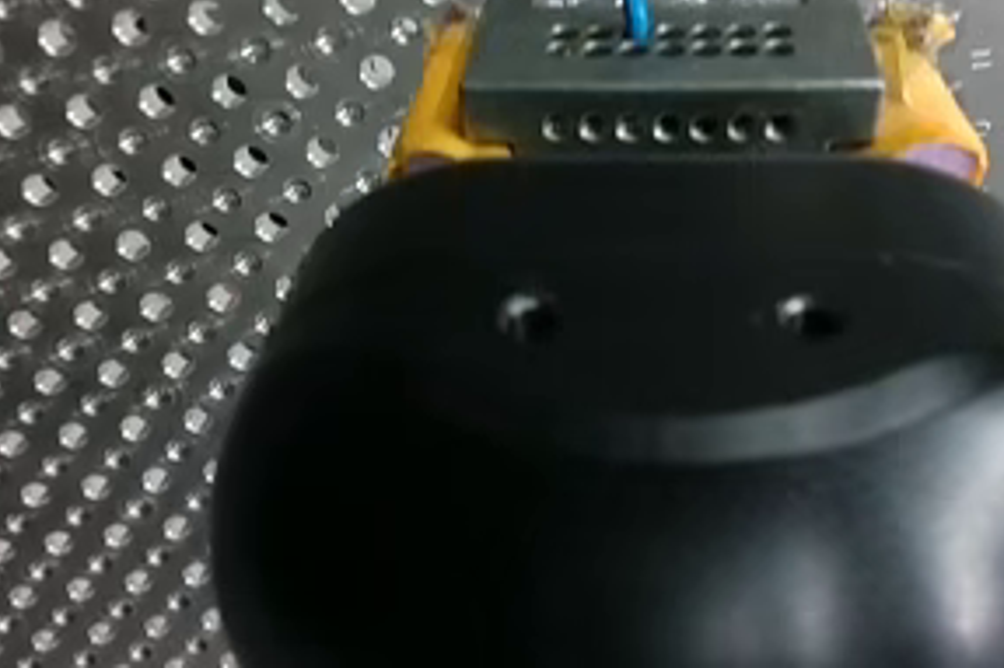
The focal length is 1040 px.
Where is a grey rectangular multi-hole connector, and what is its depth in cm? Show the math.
Pixel: (753, 75)
Edge pixels: (466, 73), (875, 67)
Span in the image = sqrt((875 - 466)^2 + (73 - 67)^2) = 409 px
Actual span: about 4.7 cm
Depth = focal length * actual span / span in the image = 1040 * 4.7 / 409 = 12.0 cm
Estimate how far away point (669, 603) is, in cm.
6.6
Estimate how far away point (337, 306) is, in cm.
7.9
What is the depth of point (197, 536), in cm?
35.0
